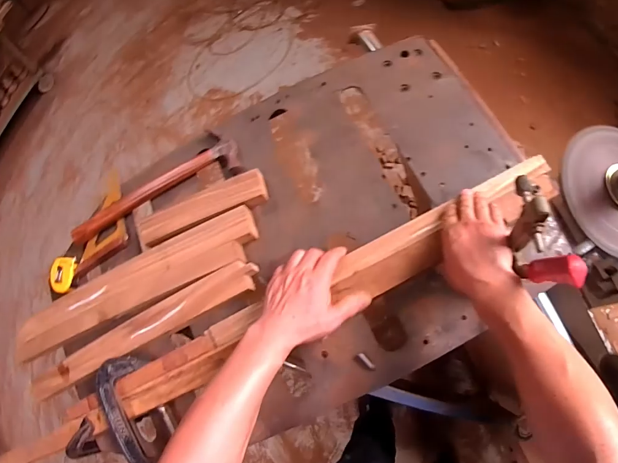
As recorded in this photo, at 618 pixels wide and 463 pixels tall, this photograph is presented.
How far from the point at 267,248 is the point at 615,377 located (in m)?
0.649

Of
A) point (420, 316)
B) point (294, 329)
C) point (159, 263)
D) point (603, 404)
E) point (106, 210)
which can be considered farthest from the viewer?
point (106, 210)

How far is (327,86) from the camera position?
0.628 m

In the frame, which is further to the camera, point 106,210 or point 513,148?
point 106,210

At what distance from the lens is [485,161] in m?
0.538

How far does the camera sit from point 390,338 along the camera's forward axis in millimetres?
489

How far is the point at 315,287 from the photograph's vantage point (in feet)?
1.495

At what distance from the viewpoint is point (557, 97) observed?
1.408 m

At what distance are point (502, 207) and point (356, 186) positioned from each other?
0.217 metres

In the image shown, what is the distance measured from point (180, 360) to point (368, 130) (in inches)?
17.80

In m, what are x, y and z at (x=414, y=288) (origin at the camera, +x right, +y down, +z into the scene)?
(0.146, 0.080, 0.505)

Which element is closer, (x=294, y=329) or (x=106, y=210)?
(x=294, y=329)

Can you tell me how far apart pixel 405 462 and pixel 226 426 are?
99.7cm

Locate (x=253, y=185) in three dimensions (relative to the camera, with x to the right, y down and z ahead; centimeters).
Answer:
(-8.7, -6.9, 57.0)

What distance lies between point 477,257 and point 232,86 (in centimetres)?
151.9

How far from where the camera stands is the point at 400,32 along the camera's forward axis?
159.3cm

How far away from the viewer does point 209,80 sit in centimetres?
166.6

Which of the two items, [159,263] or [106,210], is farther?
[106,210]

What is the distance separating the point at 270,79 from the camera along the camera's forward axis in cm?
160.1

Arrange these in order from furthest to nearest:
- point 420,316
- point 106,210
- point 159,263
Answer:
1. point 106,210
2. point 159,263
3. point 420,316

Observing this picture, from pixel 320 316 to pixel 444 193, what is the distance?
0.852 ft

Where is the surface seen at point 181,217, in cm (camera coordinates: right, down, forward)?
(-20.9, -2.3, 58.7)

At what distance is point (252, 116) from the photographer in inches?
24.87
